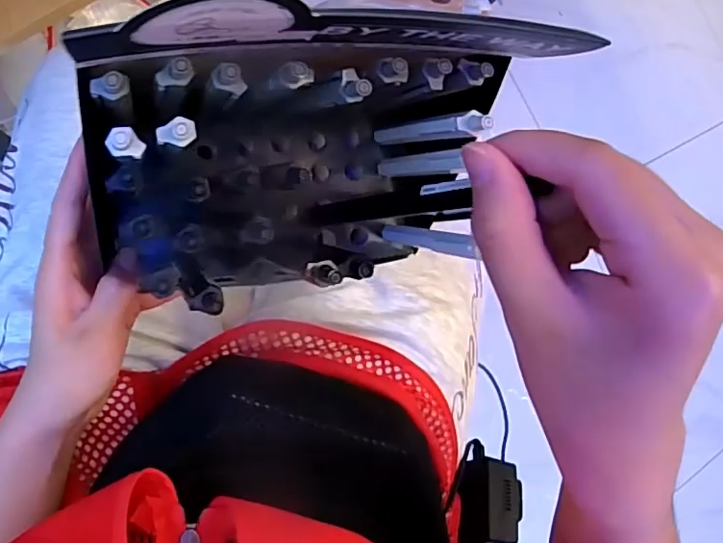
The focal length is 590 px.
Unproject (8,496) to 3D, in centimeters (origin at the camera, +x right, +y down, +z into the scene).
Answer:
(-18.8, 11.6, 25.9)

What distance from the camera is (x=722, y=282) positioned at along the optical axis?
5.05 inches

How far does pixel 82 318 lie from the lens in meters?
0.253

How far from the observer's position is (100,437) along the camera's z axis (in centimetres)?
35.0

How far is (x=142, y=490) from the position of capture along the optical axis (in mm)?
241

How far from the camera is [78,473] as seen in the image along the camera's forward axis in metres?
0.334

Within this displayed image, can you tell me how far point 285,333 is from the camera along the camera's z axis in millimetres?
394

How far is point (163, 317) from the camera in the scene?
1.332 ft

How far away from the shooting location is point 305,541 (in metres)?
0.231

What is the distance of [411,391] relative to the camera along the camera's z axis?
0.419m
